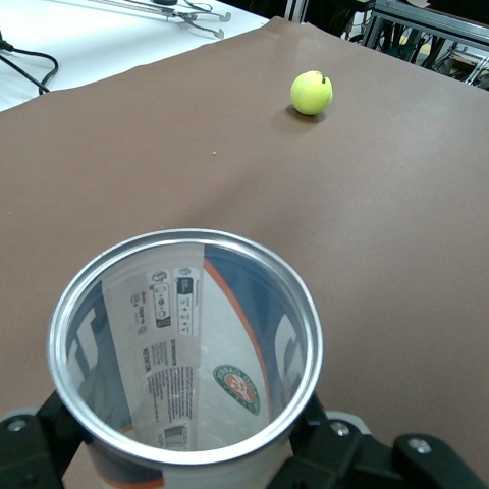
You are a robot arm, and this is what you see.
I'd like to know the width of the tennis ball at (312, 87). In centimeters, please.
6.6

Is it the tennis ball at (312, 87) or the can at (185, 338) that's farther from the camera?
tennis ball

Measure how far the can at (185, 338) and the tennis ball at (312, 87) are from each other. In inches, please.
22.0

